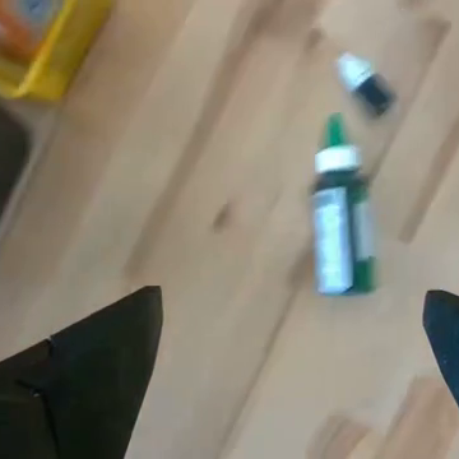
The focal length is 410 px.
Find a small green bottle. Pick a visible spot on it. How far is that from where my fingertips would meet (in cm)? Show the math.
Where the fingertips would meet: pixel (295, 305), depth: about 11.0 cm
Small green bottle: pixel (346, 256), depth: about 25.8 cm
Ahead = object depth - fingertip depth = 25.8 - 11.0 = 14.8 cm
Right of the fingertips: about 4.5 cm
Down from the fingertips: about -0.4 cm
Distance = sqrt(ahead^2 + right^2 + down^2) = sqrt(14.8^2 + 4.5^2 + (-0.4)^2) = 15.5 cm
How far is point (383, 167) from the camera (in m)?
0.293
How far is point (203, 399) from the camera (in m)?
0.294
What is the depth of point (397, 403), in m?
0.288
